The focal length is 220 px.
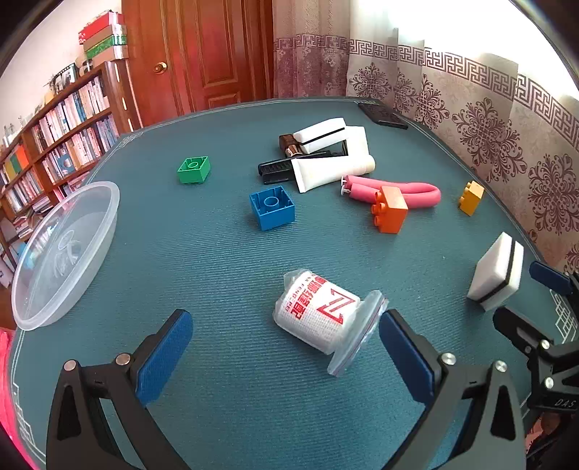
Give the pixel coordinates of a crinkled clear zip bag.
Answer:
[320, 315]

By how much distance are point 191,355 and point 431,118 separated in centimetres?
57.6

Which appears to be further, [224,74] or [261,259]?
[224,74]

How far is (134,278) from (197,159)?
0.546 feet

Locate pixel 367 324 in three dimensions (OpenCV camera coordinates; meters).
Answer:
(0.045, 0.043, 0.112)

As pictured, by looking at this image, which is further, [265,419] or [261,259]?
[261,259]

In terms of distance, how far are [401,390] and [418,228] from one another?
5.99 inches

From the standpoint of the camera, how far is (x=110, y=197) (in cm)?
21.0

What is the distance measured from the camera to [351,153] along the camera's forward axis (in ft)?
0.85

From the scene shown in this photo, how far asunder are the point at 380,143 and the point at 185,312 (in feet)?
1.18

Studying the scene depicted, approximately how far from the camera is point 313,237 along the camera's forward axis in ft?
0.62

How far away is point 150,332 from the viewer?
13.7 centimetres

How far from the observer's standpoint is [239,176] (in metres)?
0.26

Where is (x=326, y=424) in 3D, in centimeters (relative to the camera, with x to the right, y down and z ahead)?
(2.4, 10.5, 9.9)

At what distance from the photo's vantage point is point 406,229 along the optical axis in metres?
0.19

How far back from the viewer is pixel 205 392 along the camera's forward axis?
0.11 m

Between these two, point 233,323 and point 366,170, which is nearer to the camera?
point 233,323

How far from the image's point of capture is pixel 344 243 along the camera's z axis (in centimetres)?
18.5
